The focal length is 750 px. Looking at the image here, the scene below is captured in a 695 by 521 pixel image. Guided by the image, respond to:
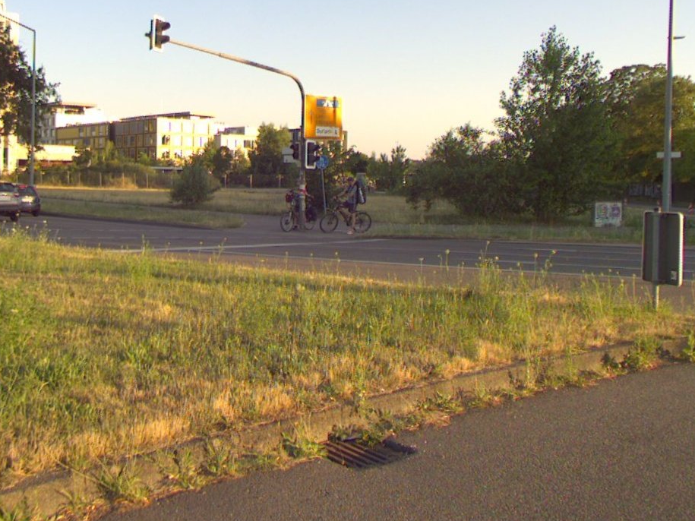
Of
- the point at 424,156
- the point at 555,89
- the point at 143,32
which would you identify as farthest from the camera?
the point at 424,156

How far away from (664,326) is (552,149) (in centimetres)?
2593

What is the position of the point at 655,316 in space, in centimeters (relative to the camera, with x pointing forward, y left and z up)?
(840, -304, -51)

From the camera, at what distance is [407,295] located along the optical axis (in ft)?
28.4

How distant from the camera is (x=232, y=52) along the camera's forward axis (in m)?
23.4

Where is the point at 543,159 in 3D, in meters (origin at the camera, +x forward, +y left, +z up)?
(32.94, -7.94, 4.11)

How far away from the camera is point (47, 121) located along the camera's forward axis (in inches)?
1693

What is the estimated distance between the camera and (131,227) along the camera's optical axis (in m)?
25.1

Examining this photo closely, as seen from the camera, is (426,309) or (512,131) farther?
(512,131)

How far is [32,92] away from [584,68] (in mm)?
31797

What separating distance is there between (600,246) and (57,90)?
31890mm

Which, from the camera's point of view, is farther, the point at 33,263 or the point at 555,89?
the point at 555,89

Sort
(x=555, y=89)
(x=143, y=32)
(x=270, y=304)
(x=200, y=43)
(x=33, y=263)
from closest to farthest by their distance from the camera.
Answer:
1. (x=270, y=304)
2. (x=33, y=263)
3. (x=143, y=32)
4. (x=200, y=43)
5. (x=555, y=89)

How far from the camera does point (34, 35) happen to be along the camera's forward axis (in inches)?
1503

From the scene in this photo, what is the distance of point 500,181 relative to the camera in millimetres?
33368

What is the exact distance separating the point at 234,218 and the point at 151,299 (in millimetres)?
22164

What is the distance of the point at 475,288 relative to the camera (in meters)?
9.16

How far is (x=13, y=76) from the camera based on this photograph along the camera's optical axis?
40.8 m

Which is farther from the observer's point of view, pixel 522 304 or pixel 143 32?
pixel 143 32

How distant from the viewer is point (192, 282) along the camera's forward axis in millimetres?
9042

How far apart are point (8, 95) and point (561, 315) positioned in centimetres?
4022

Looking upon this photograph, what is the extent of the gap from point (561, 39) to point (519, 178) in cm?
572

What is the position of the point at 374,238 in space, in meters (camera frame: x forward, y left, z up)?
(22.59, -0.72, 0.63)
